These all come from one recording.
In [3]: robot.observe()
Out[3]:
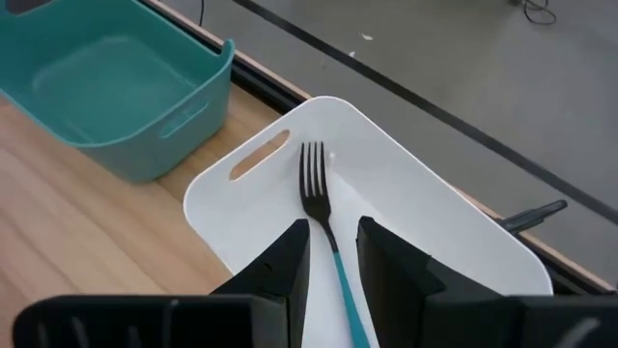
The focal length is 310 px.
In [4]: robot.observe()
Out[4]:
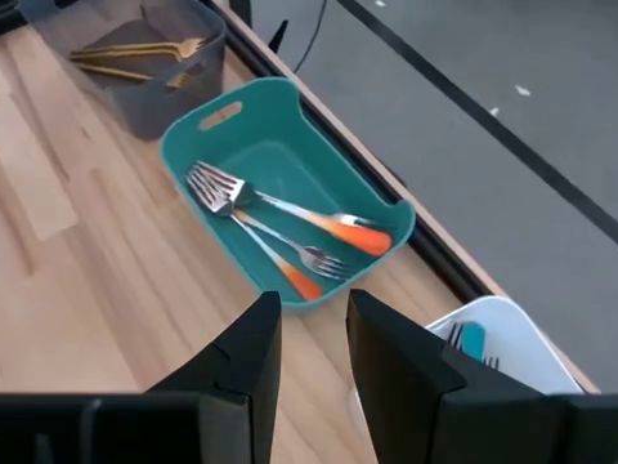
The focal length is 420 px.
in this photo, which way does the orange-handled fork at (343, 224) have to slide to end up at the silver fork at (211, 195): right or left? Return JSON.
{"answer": "left"}
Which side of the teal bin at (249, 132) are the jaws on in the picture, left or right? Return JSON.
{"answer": "right"}
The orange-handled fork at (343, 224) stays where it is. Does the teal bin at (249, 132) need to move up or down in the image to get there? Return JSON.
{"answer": "down"}
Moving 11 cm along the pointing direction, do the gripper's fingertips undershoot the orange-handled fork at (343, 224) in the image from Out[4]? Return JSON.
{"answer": true}
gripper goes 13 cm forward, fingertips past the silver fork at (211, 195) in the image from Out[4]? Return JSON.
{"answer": false}
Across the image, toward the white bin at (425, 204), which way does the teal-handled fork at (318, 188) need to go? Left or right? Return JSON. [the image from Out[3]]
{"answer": "right"}
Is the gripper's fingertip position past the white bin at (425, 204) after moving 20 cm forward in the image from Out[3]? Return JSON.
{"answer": true}
